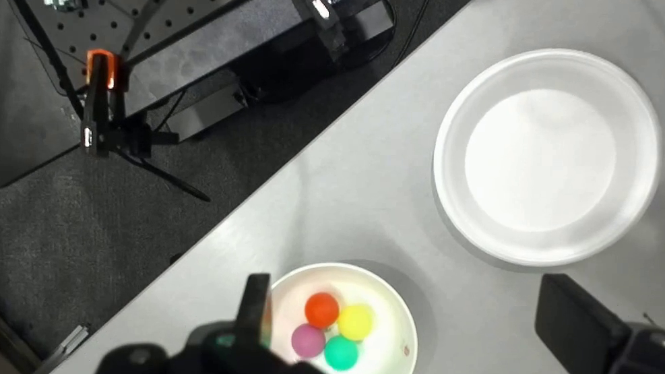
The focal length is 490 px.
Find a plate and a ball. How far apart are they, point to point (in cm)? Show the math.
Plate: pixel (541, 162), depth ≈ 52.9 cm
Ball: pixel (321, 310), depth ≈ 54.4 cm
Difference in the image plane ≈ 28.5 cm
Depth difference = 54.4 − 52.9 = 1.5 cm
Total distance = √(difference in the image plane² + depth difference²) = √(28.5² + 1.5²) = 28.5 cm
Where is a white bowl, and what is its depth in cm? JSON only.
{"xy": [390, 325], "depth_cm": 54.7}
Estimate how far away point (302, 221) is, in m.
0.574
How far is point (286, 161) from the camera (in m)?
1.315
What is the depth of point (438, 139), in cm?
52.1
